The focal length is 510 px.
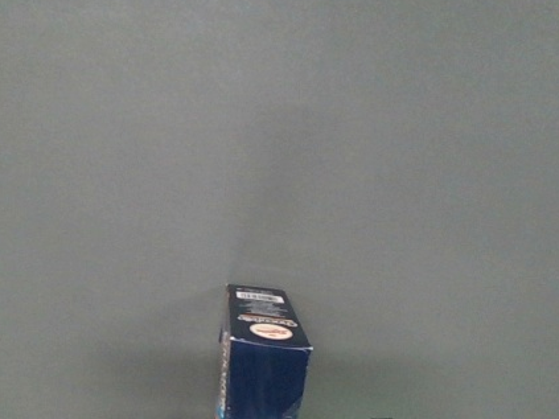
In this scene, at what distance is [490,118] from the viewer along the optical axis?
16.42 inches

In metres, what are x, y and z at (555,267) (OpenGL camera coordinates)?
(0.237, -0.051, -0.449)

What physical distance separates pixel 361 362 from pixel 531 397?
0.170 metres

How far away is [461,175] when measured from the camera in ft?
1.387

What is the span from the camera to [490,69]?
0.409m

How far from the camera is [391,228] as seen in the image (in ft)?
1.393

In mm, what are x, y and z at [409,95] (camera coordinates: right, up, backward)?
(98, 86, -405)

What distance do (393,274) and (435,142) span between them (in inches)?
4.40

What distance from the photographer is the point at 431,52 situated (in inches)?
15.78

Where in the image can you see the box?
[263,389]

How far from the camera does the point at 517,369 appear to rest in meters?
0.465

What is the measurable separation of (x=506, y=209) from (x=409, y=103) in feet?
0.403

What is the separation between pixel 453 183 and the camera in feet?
1.389

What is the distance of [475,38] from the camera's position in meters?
0.404

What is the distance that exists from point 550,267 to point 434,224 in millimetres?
114
